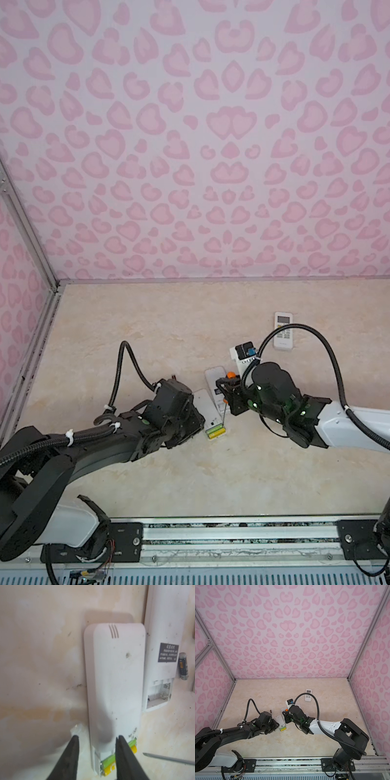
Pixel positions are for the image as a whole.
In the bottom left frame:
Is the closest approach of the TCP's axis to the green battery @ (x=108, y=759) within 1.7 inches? yes
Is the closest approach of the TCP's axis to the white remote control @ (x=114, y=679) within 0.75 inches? no
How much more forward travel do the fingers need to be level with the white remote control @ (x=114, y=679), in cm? about 1.5 centimetres
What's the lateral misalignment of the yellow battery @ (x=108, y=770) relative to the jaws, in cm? right by 1.0 centimetres
